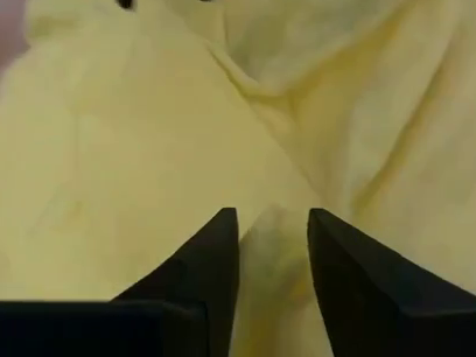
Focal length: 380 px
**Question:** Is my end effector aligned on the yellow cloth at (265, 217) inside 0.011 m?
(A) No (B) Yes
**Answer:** A

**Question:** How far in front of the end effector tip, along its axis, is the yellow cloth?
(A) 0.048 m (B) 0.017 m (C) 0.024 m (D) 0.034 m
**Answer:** A

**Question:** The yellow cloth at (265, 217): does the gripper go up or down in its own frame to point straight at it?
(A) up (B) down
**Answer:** B

